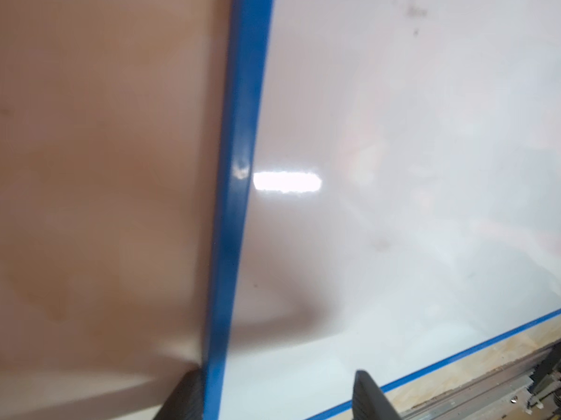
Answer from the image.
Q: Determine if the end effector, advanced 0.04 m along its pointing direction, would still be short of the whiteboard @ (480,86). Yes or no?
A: no
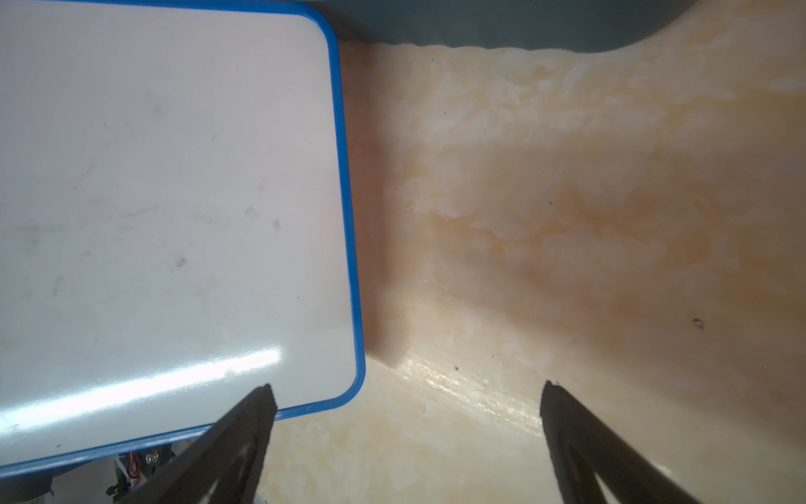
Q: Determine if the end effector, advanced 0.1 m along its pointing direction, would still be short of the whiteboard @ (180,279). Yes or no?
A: no
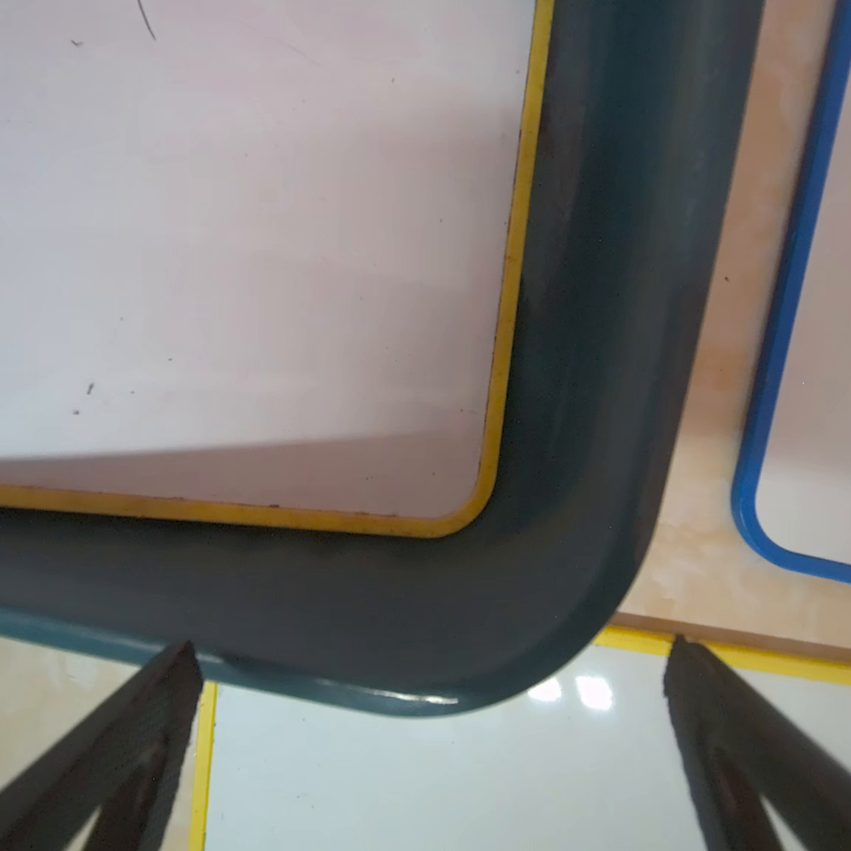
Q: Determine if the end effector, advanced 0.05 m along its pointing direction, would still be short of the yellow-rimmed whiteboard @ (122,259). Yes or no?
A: yes
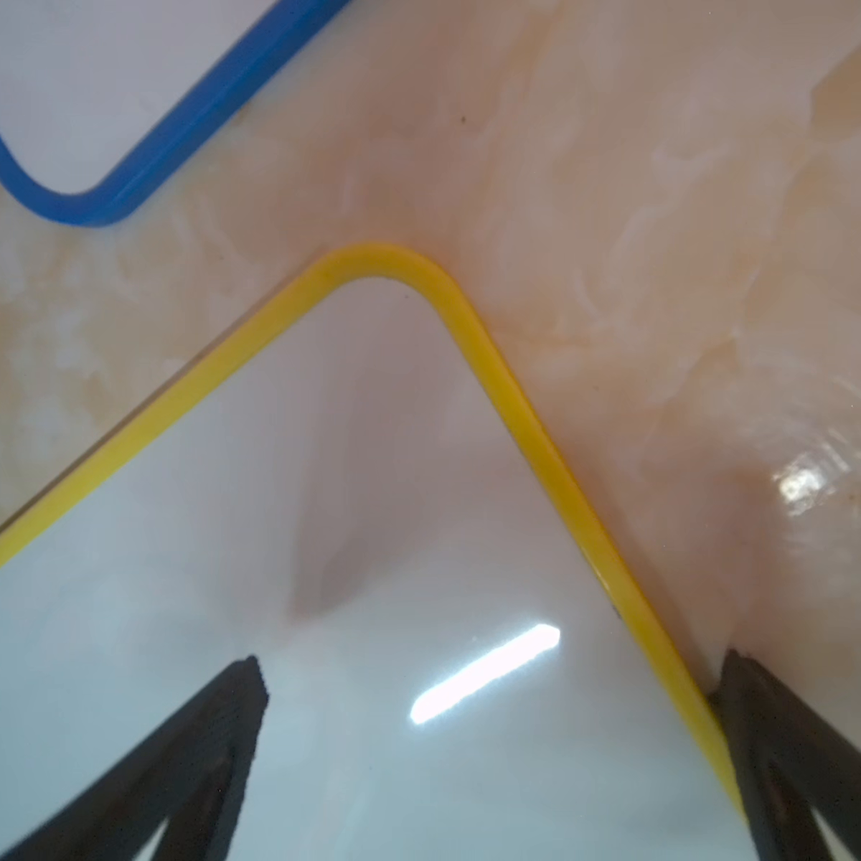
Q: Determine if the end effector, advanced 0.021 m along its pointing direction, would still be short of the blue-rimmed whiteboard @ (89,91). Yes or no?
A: yes
